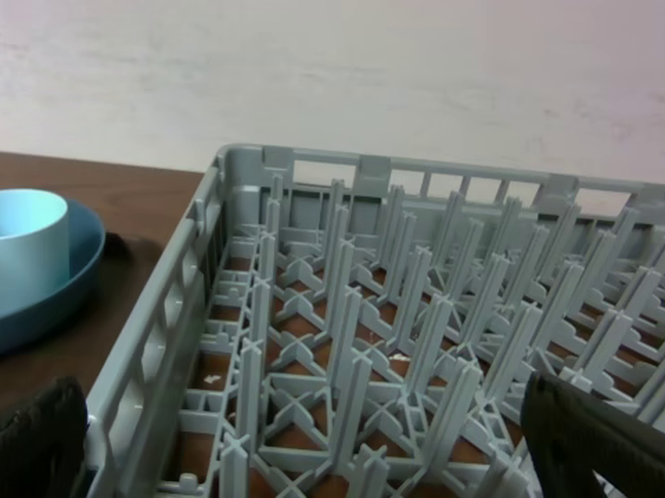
The spot at (351, 389) and the spot at (438, 210) differ in depth, and the closer of them is the spot at (351, 389).
The spot at (394, 209) and the spot at (33, 199) differ in depth, and the closer of them is the spot at (33, 199).
From where the picture was taken, the spot at (189, 357) is about 28.1 cm away.
The spot at (438, 210) lies at a distance from the spot at (331, 35) of about 24.4 cm.
Seen from the camera, the spot at (331, 35) lies at a depth of 51.5 cm.
The depth at the spot at (439, 339) is 28.9 cm.
The Euclidean distance from the spot at (351, 389) to the spot at (189, 357) measures 11.3 cm.
From the spot at (439, 339) to the spot at (394, 209) it is 17.6 cm.
